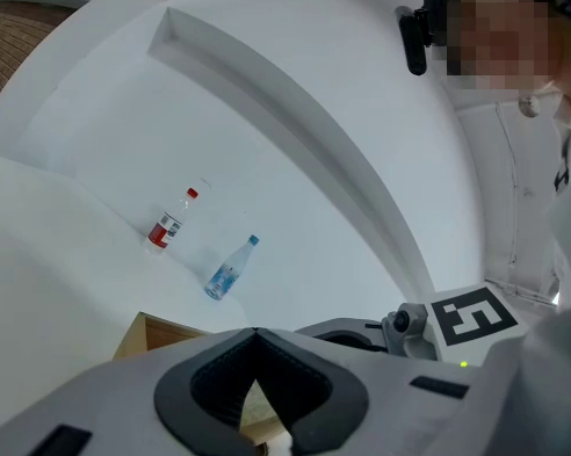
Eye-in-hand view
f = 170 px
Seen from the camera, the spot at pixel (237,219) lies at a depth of 62.1 cm.
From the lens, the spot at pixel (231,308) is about 50.9 cm away.
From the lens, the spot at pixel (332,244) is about 79.8 cm away.
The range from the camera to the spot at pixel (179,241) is 54.0 cm.
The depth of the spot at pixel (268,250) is 67.7 cm.
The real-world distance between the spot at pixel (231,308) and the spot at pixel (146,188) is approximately 50.4 cm.
